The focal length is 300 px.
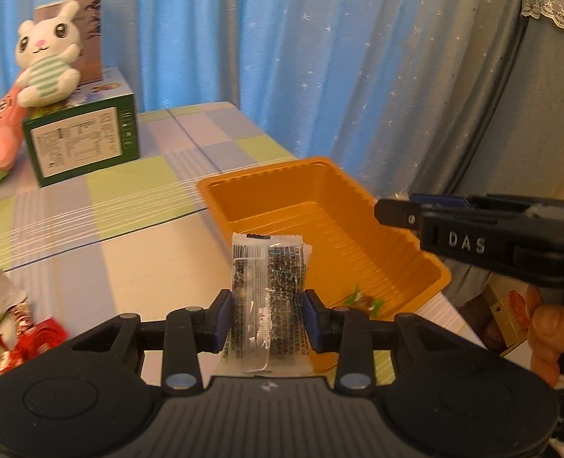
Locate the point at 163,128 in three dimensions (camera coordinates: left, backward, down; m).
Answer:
(0.257, -0.590, -0.220)

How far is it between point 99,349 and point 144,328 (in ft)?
0.061

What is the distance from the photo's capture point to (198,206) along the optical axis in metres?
0.430

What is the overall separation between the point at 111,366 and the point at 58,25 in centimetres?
53.9

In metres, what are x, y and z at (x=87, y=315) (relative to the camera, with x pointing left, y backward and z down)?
(0.216, -0.272, 0.098)

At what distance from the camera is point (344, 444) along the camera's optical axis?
0.043 m

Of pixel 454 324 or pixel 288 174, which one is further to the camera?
pixel 288 174

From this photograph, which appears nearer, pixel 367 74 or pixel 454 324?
pixel 454 324

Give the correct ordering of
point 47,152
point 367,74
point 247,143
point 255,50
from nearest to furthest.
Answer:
point 47,152, point 247,143, point 255,50, point 367,74

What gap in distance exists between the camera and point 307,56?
746mm

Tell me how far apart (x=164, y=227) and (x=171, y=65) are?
57.2 cm

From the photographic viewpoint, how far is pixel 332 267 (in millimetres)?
390

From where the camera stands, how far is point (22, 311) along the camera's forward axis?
0.764 ft

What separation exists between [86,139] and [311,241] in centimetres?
40.2

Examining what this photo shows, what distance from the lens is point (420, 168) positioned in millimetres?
1089

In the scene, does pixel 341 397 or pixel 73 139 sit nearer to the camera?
pixel 341 397

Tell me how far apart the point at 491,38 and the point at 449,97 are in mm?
370

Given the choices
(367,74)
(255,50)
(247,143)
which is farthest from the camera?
(367,74)

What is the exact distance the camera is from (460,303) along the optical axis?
124.7cm

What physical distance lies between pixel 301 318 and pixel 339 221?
314mm

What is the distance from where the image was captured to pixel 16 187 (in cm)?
38.0

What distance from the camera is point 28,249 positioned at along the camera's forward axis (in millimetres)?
306

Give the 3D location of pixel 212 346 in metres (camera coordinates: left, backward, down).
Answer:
(0.024, -0.097, 0.041)
